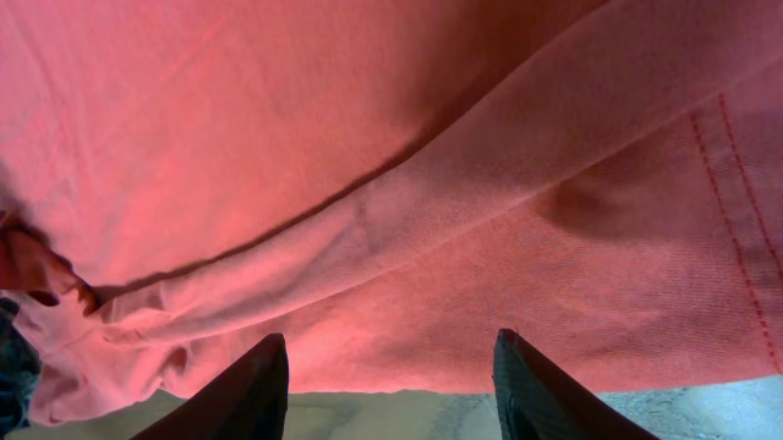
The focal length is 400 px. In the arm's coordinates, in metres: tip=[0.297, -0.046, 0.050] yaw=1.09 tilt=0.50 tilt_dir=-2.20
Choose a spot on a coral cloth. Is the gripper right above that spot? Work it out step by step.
Coral cloth: at (382, 179)
Going straight down, the gripper lands at: (469, 262)
Gap right in the picture ≈ -0.035 m
Gap up in the picture ≈ 0.028 m
Picture right, in the arm's axes = (cos(yaw), sin(yaw)) = (cos(1.09), sin(1.09)) = (0.462, 0.887)
Picture up, in the arm's axes = (-sin(yaw), cos(yaw)) = (-0.887, 0.462)
Move = gap right * picture right + gap up * picture up = -0.035 * (0.462, 0.887) + 0.028 * (-0.887, 0.462) = (-0.041, -0.018) m
New position = tip + move = (0.297, -0.046) + (-0.041, -0.018) = (0.256, -0.064) m
Distance to move = sqrt((-0.041)^2 + (-0.018)^2) = 0.045 m
Lined up (within 0.02 m)? 0.045 >= 0.02, so no
